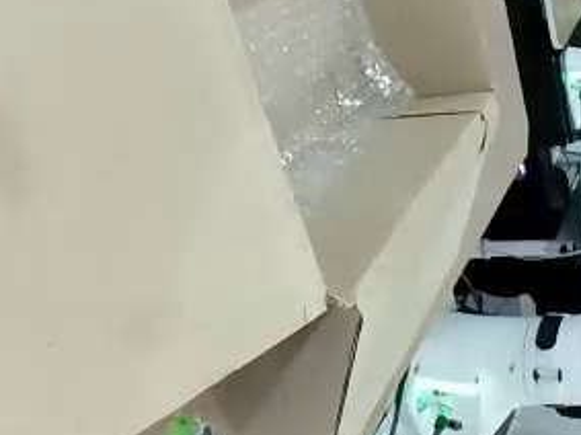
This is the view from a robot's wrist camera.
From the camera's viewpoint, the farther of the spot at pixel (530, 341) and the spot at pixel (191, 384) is the spot at pixel (530, 341).
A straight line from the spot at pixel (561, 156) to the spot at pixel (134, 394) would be 193.6 cm long.
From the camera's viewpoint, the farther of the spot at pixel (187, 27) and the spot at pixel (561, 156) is the spot at pixel (561, 156).
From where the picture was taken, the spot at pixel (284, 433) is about 41.9 cm away.
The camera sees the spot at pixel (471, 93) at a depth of 47.8 cm.
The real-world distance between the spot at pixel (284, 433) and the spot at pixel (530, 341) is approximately 50.4 cm.
